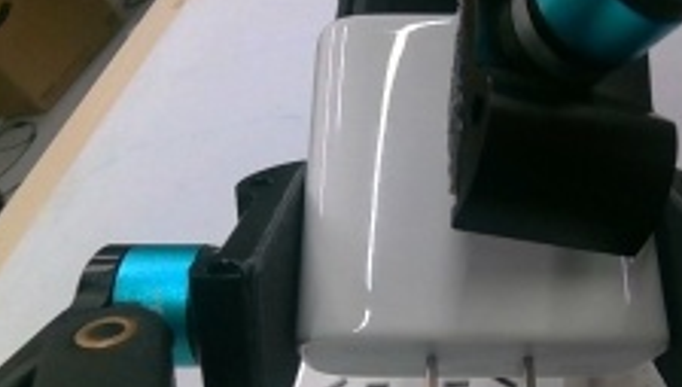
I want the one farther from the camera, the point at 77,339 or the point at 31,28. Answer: The point at 31,28
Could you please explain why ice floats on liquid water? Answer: Ice floats because water expands as it freezes, making ice less dense than liquid water.
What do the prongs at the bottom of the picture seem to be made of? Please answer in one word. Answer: Metal
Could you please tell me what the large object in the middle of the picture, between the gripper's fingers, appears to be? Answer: A white charger block
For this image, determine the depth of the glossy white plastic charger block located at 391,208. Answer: 9.3 cm
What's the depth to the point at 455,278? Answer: 8.8 cm
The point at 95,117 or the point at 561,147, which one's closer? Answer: The point at 561,147
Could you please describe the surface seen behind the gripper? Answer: It is a pale, flat surface, like a tabletop, with a light tan edge.
